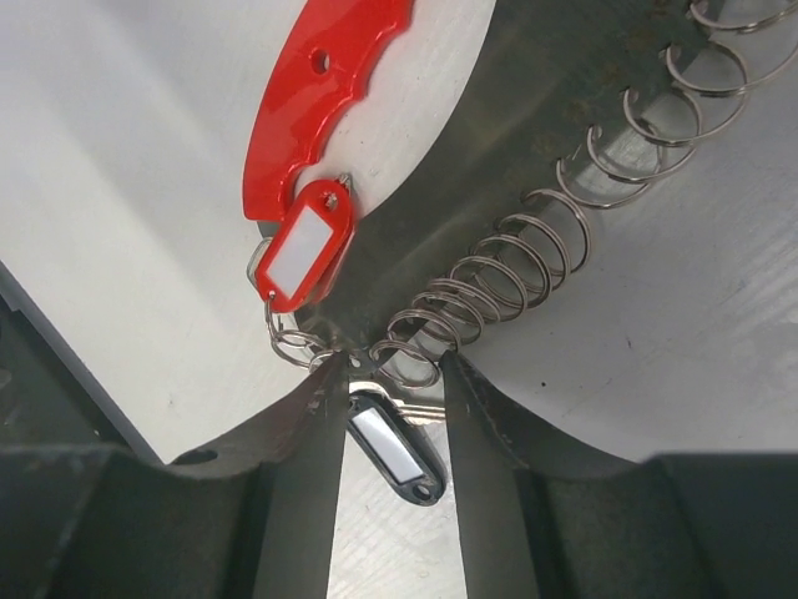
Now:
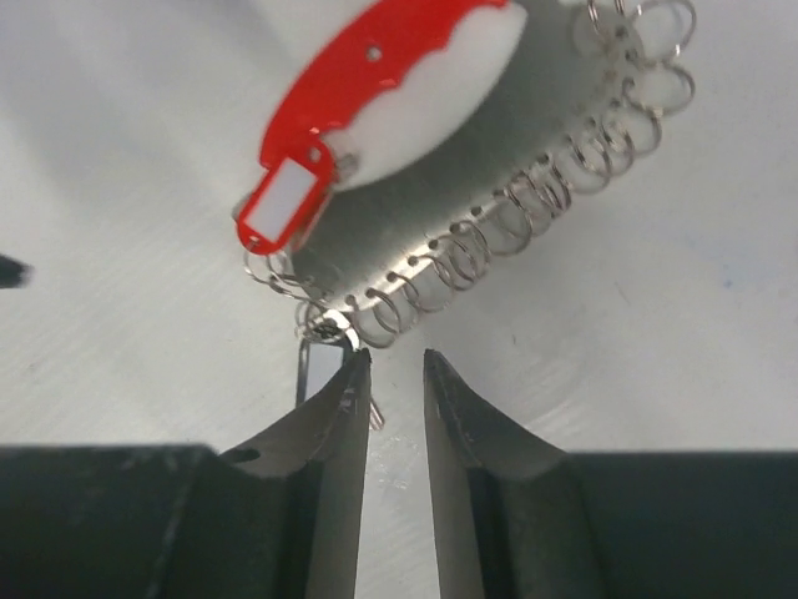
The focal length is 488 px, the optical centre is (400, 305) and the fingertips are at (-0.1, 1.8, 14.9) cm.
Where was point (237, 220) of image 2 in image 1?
[254, 275]
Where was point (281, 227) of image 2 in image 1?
[298, 283]
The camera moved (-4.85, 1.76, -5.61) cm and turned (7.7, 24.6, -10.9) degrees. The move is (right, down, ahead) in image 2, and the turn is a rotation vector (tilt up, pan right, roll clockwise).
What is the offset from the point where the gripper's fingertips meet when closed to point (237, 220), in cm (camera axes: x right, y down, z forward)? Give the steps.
Match in image 1: (254, 275)
Lens distortion: small
Corrected for the turn = (254, 275) rotated by (-7.7, -24.6, 10.9) degrees = (-21, 284)
Parallax in x = -21 - 237 = -258 px
Pixels from centre = -21 - 400 = -421 px
Depth = (focal length * move right - pixels from centre * move ahead) / parallax = (488 * (-4.85) - (-421) * (-5.61)) / (-258) = (-2366.8 - 2361.81) / (-258) = -4728.61 / (-258) = 18.3 cm
Right of the camera = (x - centre x) * depth / focal length = (237 - 400) * 18.3 / 488 = -6.1 cm
Down from the camera = (y - centre y) * depth / focal length = (220 - 305) * 18.3 / 488 = -3.2 cm
Offset = (right, down, depth) - fingertips = (-6.1, -3.2, 18.3) - (-0.1, 1.8, 14.9) = (-6.0, -5.0, 3.4) cm
Between the fingers? no
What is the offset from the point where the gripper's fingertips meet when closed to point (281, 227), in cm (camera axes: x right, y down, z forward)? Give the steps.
Match in image 1: (298, 283)
Lens distortion: small
Corrected for the turn = (298, 283) rotated by (-7.7, -24.6, 10.9) degrees = (42, 306)
Parallax in x = 42 - 281 = -239 px
Pixels from centre = 42 - 400 = -358 px
Depth = (focal length * move right - pixels from centre * move ahead) / parallax = (488 * (-4.85) - (-358) * (-5.61)) / (-239) = (-2366.8 - 2008.38) / (-239) = -4375.18 / (-239) = 18.3 cm
Right of the camera = (x - centre x) * depth / focal length = (281 - 400) * 18.3 / 488 = -4.5 cm
Down from the camera = (y - centre y) * depth / focal length = (227 - 305) * 18.3 / 488 = -2.9 cm
Offset = (right, down, depth) - fingertips = (-4.5, -2.9, 18.3) - (-0.1, 1.8, 14.9) = (-4.4, -4.7, 3.4) cm
Between the fingers? no
